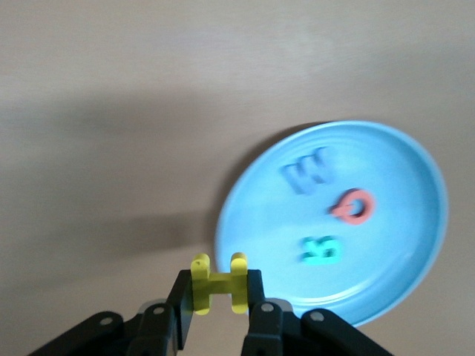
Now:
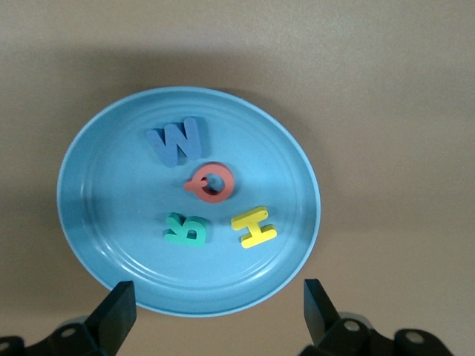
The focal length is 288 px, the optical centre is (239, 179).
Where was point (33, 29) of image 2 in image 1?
[179, 99]
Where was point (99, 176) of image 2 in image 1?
[243, 217]
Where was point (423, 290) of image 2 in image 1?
out of view
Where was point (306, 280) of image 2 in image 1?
on the gripper
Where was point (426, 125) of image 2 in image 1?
out of view
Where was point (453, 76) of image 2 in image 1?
out of view
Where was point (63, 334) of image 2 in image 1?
on the gripper
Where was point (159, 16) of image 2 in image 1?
[288, 68]
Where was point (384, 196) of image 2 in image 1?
out of view
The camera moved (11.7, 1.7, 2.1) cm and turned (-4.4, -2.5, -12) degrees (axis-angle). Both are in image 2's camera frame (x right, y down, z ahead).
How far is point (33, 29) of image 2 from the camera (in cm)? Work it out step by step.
In image 1: (179, 99)
Lens distortion: small
Without the rotation = (179, 99) rotated by (4.4, 2.5, 12) degrees = (211, 66)
Disparity in x = 211 - 33 = 178 px
Pixels from centre = 211 - 239 = -28 px
Depth = (focal length · move right - pixels from centre · move ahead) / disparity = (288 · 11.7 - (-28) · 2.1) / 178 = (3369.6 - (-58.8)) / 178 = 3428.4 / 178 = 19.3 cm
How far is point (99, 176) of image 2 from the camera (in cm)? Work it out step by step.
In image 1: (243, 217)
Lens distortion: small
Without the rotation = (243, 217) rotated by (4.4, 2.5, 12) degrees = (250, 196)
Disparity in x = 250 - 99 = 151 px
Pixels from centre = 250 - 239 = 11 px
Depth = (focal length · move right - pixels from centre · move ahead) / disparity = (288 · 11.7 - 11 · 2.1) / 151 = (3369.6 - 23.1) / 151 = 3346.5 / 151 = 22.2 cm
